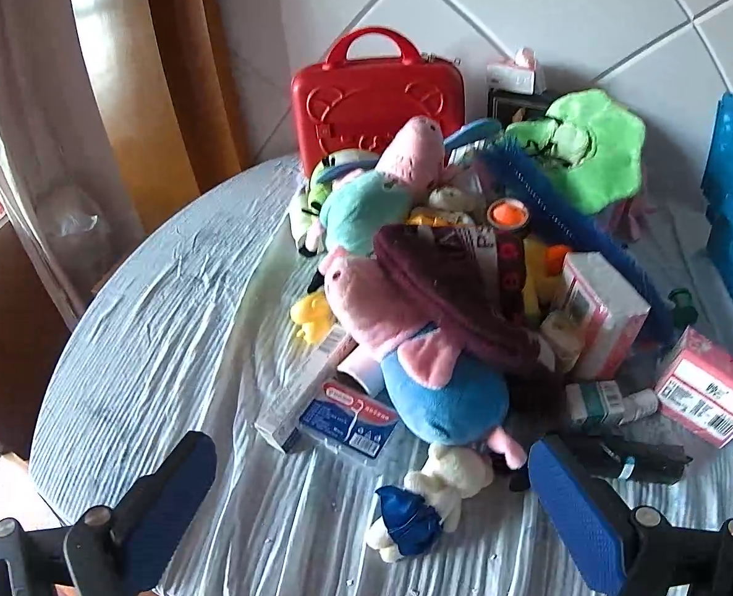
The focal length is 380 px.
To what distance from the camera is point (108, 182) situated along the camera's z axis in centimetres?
105.4

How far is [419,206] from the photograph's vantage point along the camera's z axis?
398mm

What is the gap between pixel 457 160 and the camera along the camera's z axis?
1.423ft

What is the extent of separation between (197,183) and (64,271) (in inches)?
27.51

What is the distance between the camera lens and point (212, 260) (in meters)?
0.558

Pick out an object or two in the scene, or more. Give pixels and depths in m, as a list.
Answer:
- red hard carry-case (376,93): 0.552 m
- blue cloth (411,523): 0.229 m
- pale blue ribbed bedspread (222,292): 0.496 m

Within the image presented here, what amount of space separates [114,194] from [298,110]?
3.006ft

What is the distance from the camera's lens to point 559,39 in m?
0.550

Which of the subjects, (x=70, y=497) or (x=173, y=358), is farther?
(x=173, y=358)

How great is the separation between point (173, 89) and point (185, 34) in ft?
0.467

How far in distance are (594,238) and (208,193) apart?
28.83 inches

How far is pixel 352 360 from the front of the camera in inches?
13.27

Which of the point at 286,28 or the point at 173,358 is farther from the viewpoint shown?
the point at 286,28

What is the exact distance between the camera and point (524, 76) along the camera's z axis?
534 millimetres

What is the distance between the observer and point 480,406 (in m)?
0.252

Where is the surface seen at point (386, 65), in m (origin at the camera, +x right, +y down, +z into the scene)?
(0.031, -0.377, 0.534)

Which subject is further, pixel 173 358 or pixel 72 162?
pixel 72 162

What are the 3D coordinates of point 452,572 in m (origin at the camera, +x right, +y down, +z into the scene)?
(0.065, 0.205, 0.227)
